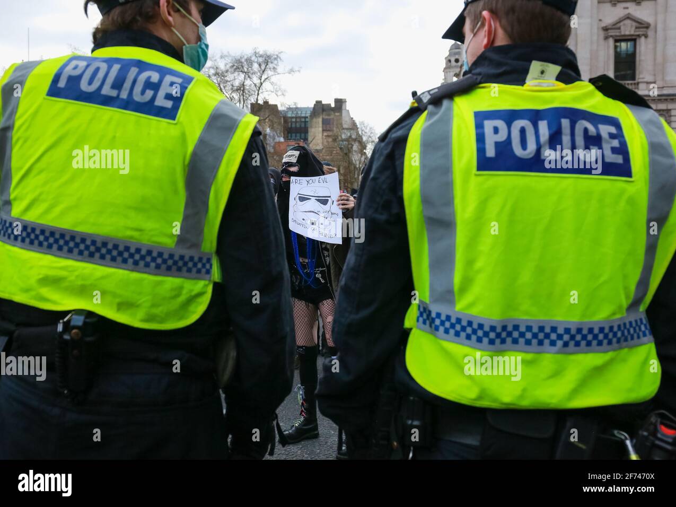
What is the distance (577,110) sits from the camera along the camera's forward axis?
1.69 metres

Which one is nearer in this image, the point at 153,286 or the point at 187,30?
the point at 153,286

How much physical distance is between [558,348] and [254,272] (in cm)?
86

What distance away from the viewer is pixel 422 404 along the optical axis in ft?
5.48

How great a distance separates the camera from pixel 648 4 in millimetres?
33709

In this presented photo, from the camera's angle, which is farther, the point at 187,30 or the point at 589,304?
the point at 187,30

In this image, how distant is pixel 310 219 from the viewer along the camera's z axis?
204 inches

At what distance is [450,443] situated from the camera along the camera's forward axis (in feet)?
5.36

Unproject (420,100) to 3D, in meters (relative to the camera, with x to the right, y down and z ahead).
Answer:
(0.24, -0.45, 1.80)

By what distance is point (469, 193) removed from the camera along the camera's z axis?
5.22ft

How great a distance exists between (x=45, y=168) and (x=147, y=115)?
0.32 metres

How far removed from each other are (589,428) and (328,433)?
11.3ft

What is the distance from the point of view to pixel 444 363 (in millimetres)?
1640

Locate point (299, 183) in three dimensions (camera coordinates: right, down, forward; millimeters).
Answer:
(-335, -603, 5296)

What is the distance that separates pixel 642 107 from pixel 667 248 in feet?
1.43

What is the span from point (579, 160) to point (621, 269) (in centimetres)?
31

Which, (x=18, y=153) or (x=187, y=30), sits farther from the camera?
(x=187, y=30)

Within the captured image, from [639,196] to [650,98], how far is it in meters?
34.7

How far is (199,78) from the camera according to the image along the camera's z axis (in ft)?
6.08

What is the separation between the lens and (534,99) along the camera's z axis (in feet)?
5.49

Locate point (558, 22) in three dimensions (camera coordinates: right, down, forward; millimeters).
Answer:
(637, -668, 1770)
